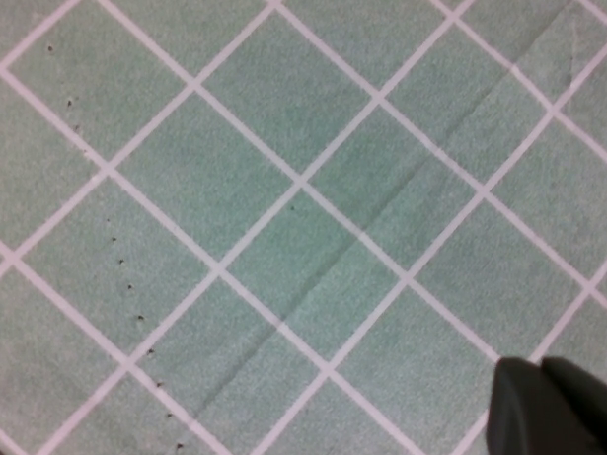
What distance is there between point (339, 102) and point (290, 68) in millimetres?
20

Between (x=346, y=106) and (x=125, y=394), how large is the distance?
119 millimetres

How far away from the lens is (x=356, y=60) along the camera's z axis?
21.0 cm

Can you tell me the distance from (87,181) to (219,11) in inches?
2.89

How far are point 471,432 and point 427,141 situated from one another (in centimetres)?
9.8

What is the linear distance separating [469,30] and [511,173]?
0.054 m

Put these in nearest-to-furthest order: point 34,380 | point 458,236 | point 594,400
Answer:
point 594,400, point 34,380, point 458,236

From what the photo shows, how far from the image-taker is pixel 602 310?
0.208 m

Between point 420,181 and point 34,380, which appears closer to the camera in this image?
point 34,380

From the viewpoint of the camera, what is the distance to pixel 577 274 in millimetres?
209

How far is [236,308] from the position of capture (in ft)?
0.629

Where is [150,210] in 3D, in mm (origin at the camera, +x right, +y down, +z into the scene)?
(-50, -5, 193)

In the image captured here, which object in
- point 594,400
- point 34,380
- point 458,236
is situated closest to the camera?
point 594,400

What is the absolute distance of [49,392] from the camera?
0.181 meters

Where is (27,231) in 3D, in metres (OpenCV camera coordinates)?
(-0.087, 0.001, 0.187)

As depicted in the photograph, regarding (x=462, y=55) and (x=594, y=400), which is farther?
(x=462, y=55)

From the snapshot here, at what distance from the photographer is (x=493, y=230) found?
20.7 cm

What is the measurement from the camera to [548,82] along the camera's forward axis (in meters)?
0.218

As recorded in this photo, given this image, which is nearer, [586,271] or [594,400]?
[594,400]

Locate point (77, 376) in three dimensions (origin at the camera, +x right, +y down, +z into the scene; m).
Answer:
(-0.069, 0.046, 0.183)

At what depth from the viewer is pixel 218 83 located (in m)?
0.202

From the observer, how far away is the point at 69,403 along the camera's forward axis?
0.181 metres

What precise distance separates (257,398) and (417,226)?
0.078 m
